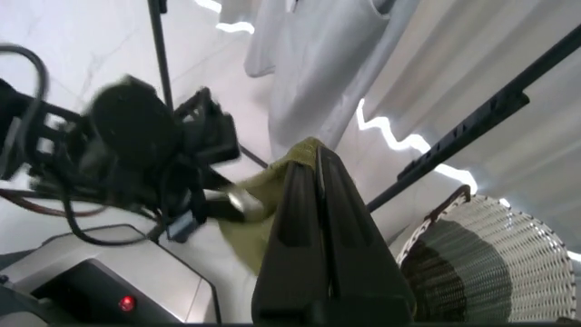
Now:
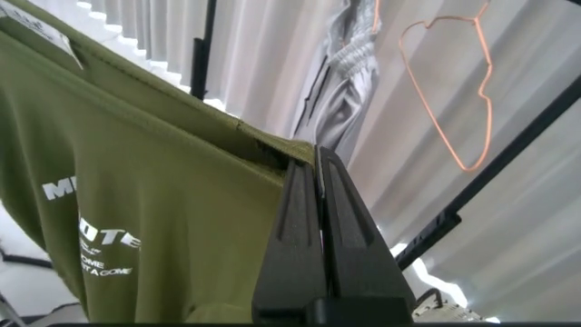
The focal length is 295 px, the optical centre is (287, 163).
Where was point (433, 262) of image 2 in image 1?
hidden
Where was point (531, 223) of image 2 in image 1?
[570, 101]
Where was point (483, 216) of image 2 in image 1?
hidden
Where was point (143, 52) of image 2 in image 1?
out of view
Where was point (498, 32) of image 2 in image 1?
out of view
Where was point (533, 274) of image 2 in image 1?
[557, 156]
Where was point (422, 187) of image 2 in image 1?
[443, 69]
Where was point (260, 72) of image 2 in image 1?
out of view
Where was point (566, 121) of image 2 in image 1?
out of view
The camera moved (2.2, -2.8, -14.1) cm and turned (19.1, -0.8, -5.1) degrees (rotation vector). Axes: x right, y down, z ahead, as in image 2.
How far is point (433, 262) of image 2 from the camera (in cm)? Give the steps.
Match in image 1: hidden, so can't triangulate
Estimated depth: about 131.5 cm
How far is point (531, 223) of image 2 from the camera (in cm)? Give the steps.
Match in image 1: (570, 101)
Lens distortion: too large to triangulate
Estimated depth: about 100.1 cm
